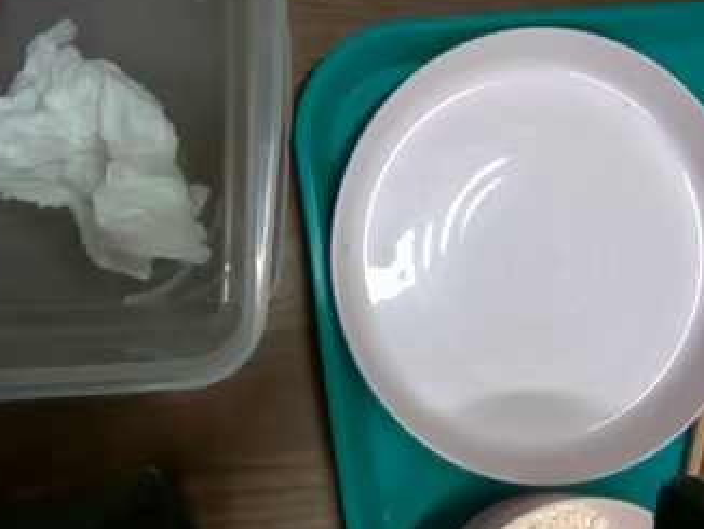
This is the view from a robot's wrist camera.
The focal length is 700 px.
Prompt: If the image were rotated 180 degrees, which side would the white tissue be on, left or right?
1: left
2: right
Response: 2

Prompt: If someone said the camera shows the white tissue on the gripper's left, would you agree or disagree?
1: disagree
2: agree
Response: 2

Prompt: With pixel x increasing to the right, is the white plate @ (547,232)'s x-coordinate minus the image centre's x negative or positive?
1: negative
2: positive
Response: 2

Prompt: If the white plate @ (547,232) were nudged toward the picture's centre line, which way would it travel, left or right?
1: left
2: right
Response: 1

